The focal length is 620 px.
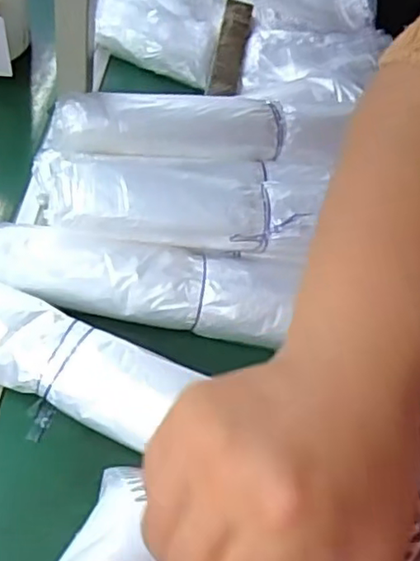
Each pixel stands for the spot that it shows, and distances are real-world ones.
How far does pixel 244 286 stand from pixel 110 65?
42.7cm

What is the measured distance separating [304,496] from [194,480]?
0.120 ft

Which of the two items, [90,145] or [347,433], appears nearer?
[347,433]

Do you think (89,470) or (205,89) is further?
(205,89)

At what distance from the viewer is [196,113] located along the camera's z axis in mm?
614

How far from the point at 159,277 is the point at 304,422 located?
1.181 ft

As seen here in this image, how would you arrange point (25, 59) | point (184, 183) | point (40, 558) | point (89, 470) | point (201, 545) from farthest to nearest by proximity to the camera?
point (25, 59)
point (184, 183)
point (89, 470)
point (40, 558)
point (201, 545)

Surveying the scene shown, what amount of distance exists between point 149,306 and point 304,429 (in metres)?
0.364

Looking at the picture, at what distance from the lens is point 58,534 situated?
45.9 centimetres

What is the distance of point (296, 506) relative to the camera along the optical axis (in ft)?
0.583

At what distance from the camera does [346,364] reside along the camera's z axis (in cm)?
22.7

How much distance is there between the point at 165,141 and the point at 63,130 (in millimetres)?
100

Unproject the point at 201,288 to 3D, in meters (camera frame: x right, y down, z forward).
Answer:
(-0.009, 0.007, 0.563)

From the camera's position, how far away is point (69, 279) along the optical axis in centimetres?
54.1

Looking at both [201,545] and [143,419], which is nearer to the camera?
[201,545]

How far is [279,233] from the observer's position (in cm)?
56.8

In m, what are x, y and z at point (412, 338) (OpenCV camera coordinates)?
(0.072, 0.021, 0.238)

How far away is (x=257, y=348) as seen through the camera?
23.22 inches

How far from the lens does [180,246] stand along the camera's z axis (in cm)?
57.0

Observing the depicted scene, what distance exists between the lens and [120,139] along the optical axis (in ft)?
1.929

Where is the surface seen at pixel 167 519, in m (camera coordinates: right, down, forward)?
(-0.014, 0.077, 0.202)

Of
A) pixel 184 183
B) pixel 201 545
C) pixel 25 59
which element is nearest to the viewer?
pixel 201 545

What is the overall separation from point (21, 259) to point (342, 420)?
38.8 cm
